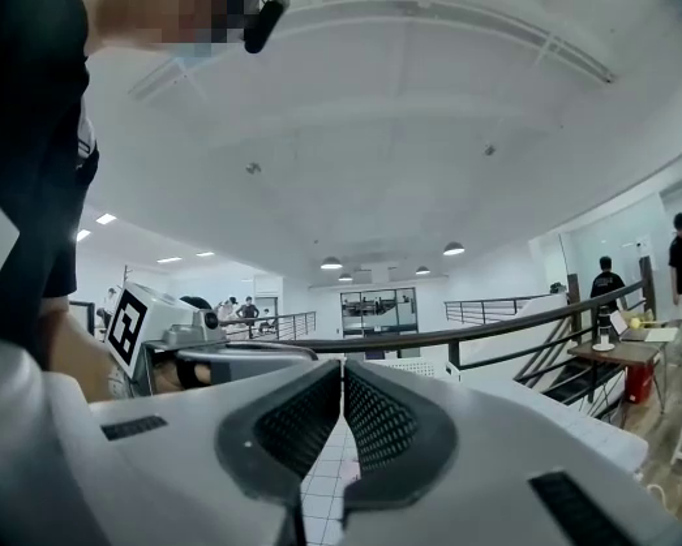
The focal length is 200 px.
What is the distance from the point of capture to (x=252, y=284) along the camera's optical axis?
5.882m

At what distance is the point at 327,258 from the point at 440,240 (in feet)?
13.470

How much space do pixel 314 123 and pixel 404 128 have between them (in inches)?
51.58

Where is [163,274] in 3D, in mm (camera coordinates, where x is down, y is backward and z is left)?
(104, -5699, 6358)

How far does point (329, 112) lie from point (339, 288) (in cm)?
674.3

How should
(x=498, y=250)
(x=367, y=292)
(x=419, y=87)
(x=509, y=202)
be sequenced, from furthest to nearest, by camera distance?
(x=367, y=292), (x=498, y=250), (x=509, y=202), (x=419, y=87)

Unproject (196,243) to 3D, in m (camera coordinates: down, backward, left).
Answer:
(-0.461, -2.723, 2.312)

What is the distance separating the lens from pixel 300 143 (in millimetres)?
2635

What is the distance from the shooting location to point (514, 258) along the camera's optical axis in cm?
380.4

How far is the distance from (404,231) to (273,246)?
3854 millimetres

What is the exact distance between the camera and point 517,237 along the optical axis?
11.100 ft

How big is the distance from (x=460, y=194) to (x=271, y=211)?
14.630ft

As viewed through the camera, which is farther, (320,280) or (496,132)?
(320,280)

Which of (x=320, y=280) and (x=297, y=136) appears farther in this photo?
(x=320, y=280)

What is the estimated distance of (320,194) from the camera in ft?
12.996

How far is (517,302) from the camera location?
3.775 metres

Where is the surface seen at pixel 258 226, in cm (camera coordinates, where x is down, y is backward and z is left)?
(-102.8, -410.2, 181.9)

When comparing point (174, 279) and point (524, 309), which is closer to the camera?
point (524, 309)

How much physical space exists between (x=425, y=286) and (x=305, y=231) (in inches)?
215.55

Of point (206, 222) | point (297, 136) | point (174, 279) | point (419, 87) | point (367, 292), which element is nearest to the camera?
point (419, 87)

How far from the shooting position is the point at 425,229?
5.666m

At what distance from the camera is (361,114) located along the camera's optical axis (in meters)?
2.173

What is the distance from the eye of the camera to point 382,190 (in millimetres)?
3974
